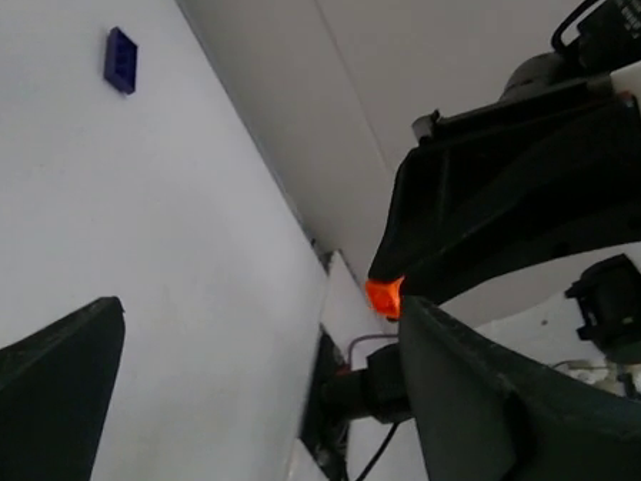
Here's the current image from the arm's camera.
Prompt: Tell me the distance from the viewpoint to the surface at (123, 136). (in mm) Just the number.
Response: 514

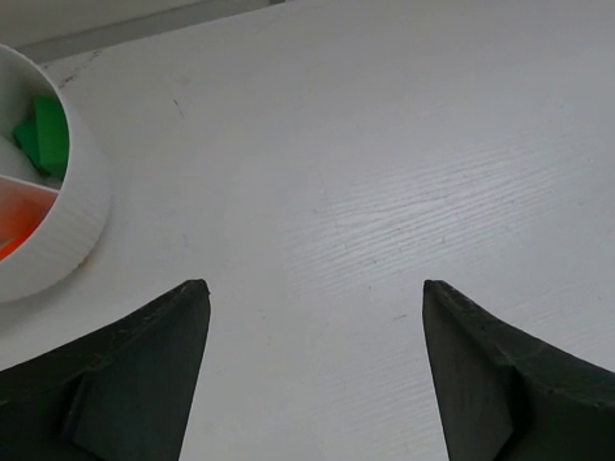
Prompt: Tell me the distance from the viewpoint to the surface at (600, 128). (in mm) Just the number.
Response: 408

